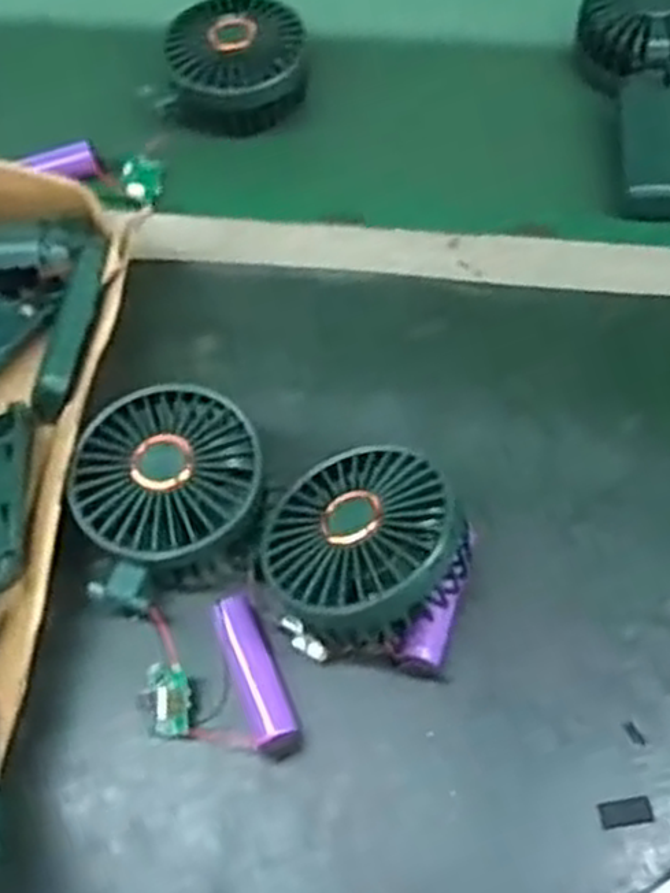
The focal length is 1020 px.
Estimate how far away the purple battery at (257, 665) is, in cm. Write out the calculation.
Edge pixels: (227, 596), (284, 757)
Actual size ~ 7.5 cm
Size in pixels = sqrt((284 - 227)**2 + (757 - 596)**2) = 171 px
Distance from the camera = focal length * actual size / size in pixels = 1020 * 7.5 / 171 = 44.7 cm
